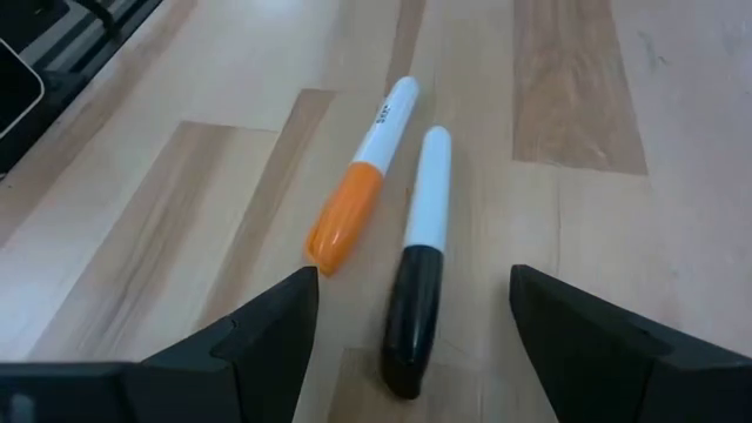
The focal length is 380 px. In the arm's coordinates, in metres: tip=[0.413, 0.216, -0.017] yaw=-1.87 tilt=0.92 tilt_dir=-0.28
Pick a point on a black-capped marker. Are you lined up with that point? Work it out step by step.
Black-capped marker: pixel (416, 291)
Going straight down, the gripper lands at: (414, 278)
Offset right in the image ≈ -0.001 m
Offset up in the image ≈ -0.007 m
Image right, in the arm's axes = (cos(yaw), sin(yaw)) = (cos(-1.87), sin(-1.87)) = (-0.295, -0.956)
Image up, in the arm's axes = (-sin(yaw), cos(yaw)) = (0.956, -0.295)
Move = offset right × image right + offset up × image up = -0.001 × (-0.295, -0.956) + (-0.007) × (0.956, -0.295) = (-0.006, 0.003) m
New position = tip + move = (0.413, 0.216) + (-0.006, 0.003) = (0.407, 0.219) m
Distance to move = √((-0.006)² + 0.003²) = 0.007 m
Lined up (within 0.02 m)? 0.007 < 0.02, so yes
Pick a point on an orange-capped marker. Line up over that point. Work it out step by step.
Orange-capped marker: pixel (348, 207)
Going straight down, the gripper lands at: (414, 278)
Offset right in the image ≈ -0.020 m
Offset up in the image ≈ 0.021 m
Image right, in the arm's axes = (cos(yaw), sin(yaw)) = (cos(-1.87), sin(-1.87)) = (-0.295, -0.956)
Image up, in the arm's axes = (-sin(yaw), cos(yaw)) = (0.956, -0.295)
Move = offset right × image right + offset up × image up = -0.020 × (-0.295, -0.956) + 0.021 × (0.956, -0.295) = (0.026, 0.013) m
New position = tip + move = (0.413, 0.216) + (0.026, 0.013) = (0.439, 0.229) m
Distance to move = √(0.026² + 0.013²) = 0.029 m
Already lined up (within 0.02 m)? 0.029 ≥ 0.02, so no
